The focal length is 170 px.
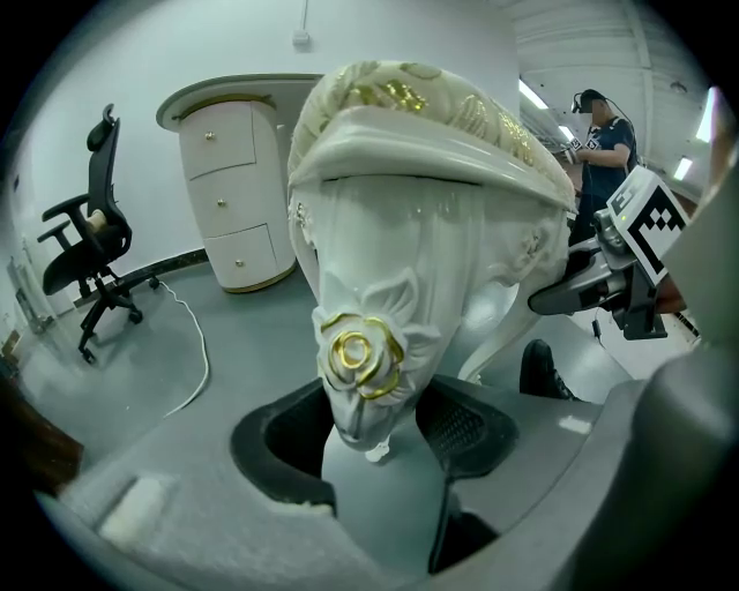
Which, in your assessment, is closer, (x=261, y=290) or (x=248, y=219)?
(x=248, y=219)

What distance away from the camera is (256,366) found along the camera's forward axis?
383 millimetres

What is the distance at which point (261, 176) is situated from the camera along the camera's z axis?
0.49 metres

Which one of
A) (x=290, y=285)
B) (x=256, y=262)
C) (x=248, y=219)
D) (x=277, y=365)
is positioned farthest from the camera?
(x=290, y=285)

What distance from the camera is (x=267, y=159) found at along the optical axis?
0.49 meters

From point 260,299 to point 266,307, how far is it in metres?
0.07

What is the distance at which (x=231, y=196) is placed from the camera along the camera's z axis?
17.55 inches

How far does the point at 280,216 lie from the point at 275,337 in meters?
0.49

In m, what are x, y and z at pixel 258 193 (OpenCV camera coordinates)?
(-0.407, -0.349, 0.505)

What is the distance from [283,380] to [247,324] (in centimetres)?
26.8

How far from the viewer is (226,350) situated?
0.41 metres

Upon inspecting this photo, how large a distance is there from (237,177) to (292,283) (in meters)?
0.46

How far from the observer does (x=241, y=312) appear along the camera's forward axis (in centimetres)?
54.7

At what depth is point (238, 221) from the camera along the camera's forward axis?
0.50m

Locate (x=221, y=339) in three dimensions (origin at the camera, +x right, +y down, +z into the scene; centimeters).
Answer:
(-47.9, 15.2, 43.9)

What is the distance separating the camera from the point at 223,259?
0.54 metres

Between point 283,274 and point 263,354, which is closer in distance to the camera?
point 263,354
